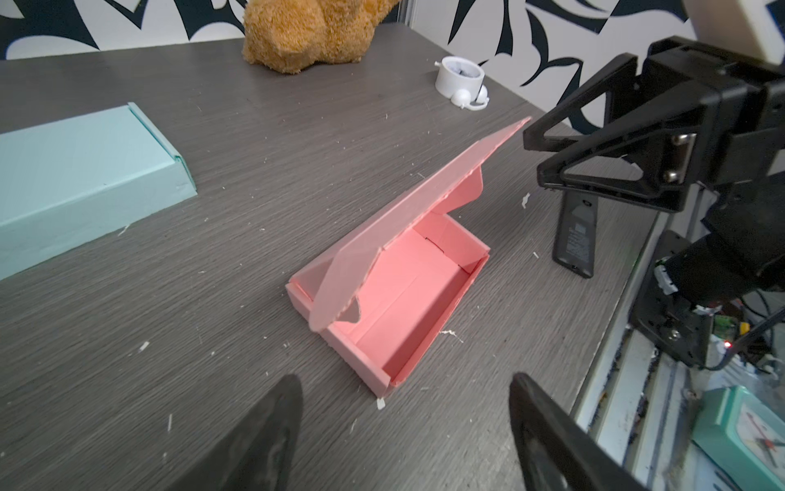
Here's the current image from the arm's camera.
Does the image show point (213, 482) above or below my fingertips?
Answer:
In the image, point (213, 482) is below the fingertips.
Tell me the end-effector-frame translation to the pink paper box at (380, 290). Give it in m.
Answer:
You'd move 0.019 meters left, 0.075 meters down and 0.151 meters forward.
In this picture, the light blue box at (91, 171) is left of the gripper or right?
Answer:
Left!
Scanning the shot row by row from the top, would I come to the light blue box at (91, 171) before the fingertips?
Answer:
Yes.
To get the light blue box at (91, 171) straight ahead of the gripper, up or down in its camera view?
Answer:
Move the hand up.
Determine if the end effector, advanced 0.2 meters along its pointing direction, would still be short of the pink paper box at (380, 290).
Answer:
No
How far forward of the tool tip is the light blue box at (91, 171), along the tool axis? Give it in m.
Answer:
0.169 meters along the approach axis.
